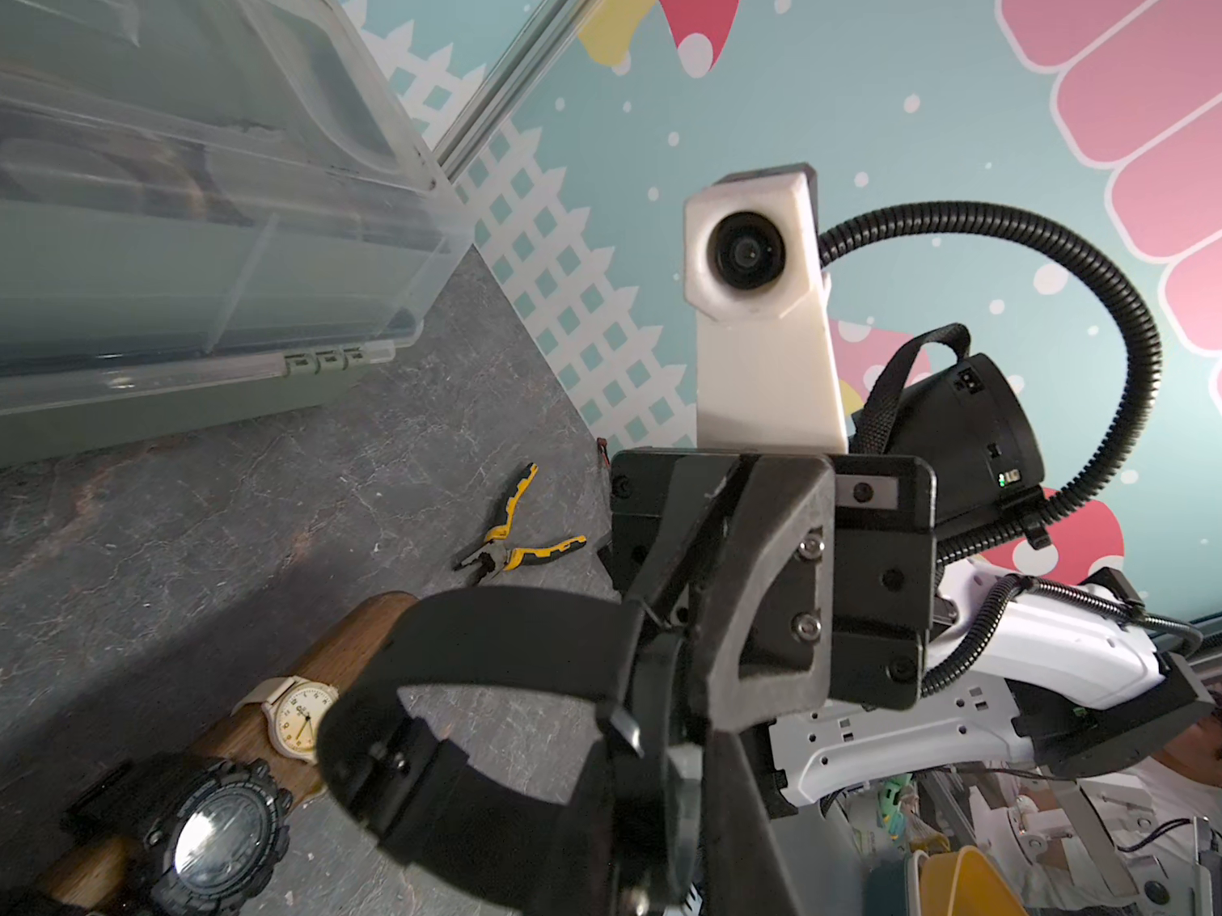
How long is the black watch near (x=199, y=809) in reality?

around 7.3 centimetres

Estimate how far from the lens the black watch near (x=199, y=809) is.

around 21.5 centimetres

What distance separates the cream watch near (x=291, y=698) from the black watch near (x=199, y=809)?

around 5.3 centimetres

distance camera the cream watch near (x=291, y=698)

around 26.3 centimetres

